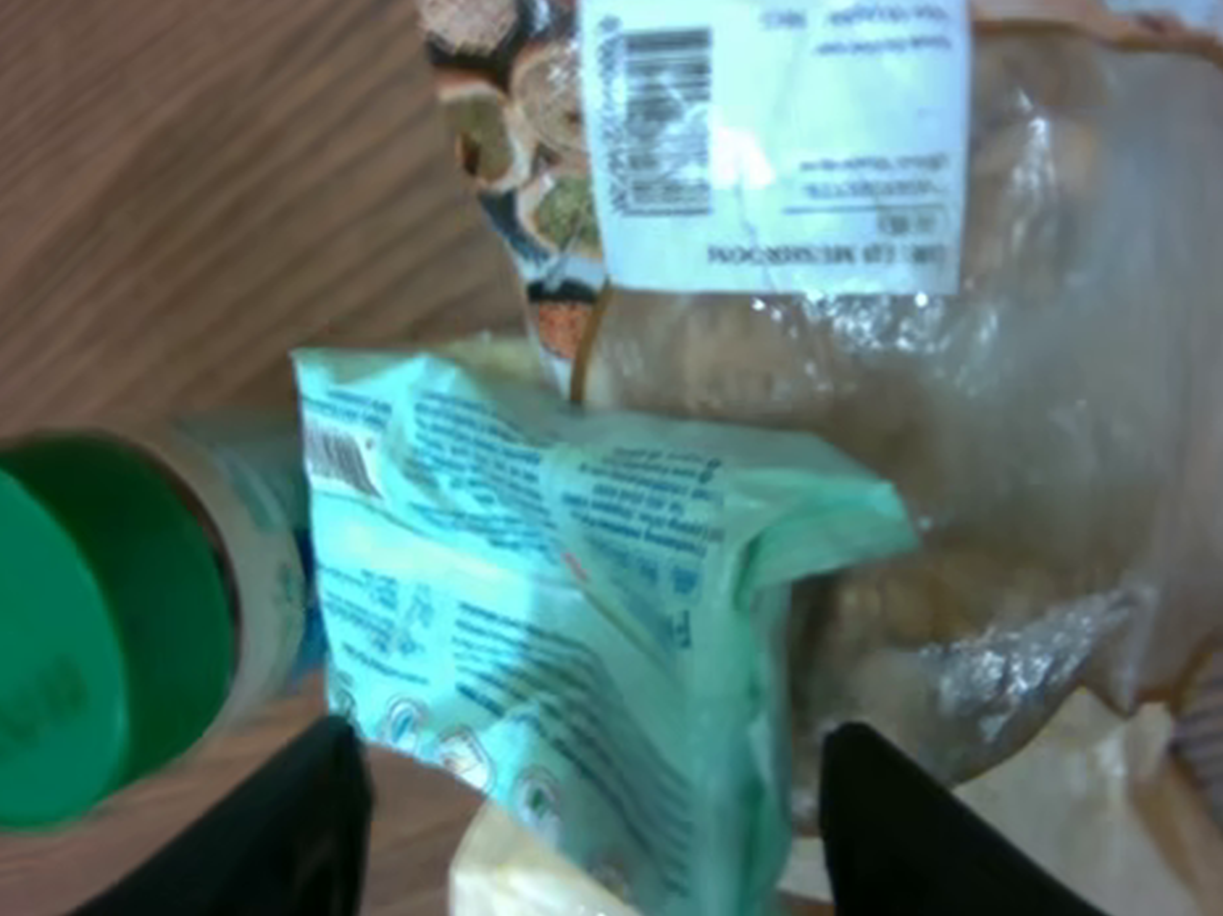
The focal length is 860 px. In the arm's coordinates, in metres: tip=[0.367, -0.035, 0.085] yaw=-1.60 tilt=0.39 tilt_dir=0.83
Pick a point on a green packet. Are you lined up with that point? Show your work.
Green packet: at (561, 548)
Spot straight below the gripper: (646, 707)
Gap right in the picture ≈ -0.015 m
Gap up in the picture ≈ 0.018 m
Picture right, in the arm's axes = (cos(yaw), sin(yaw)) = (cos(-1.60), sin(-1.60)) = (-0.029, -1.000)
Picture up, in the arm's axes = (-sin(yaw), cos(yaw)) = (1.000, -0.029)
Move = gap right * picture right + gap up * picture up = -0.015 * (-0.029, -1.000) + 0.018 * (1.000, -0.029) = (0.018, 0.014) m
Goal = tip + move = (0.367, -0.035) + (0.018, 0.014) = (0.385, -0.021) m
Distance to move = sqrt(0.018^2 + 0.014^2) = 0.023 m
Lined up (within 0.02 m)? 0.023 >= 0.02, so no
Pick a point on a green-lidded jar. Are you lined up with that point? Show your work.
Green-lidded jar: at (77, 609)
Spot straight below the gripper: (646, 707)
Gap right in the picture ≈ -0.090 m
Gap up in the picture ≈ 0.003 m
Picture right, in the arm's axes = (cos(yaw), sin(yaw)) = (cos(-1.60), sin(-1.60)) = (-0.029, -1.000)
Picture up, in the arm's axes = (-sin(yaw), cos(yaw)) = (1.000, -0.029)
Move = gap right * picture right + gap up * picture up = -0.090 * (-0.029, -1.000) + 0.003 * (1.000, -0.029) = (0.006, 0.090) m
Goal = tip + move = (0.367, -0.035) + (0.006, 0.090) = (0.373, 0.055) m
Distance to move = sqrt(0.006^2 + 0.090^2) = 0.090 m
Lined up (within 0.02 m)? 0.090 >= 0.02, so no
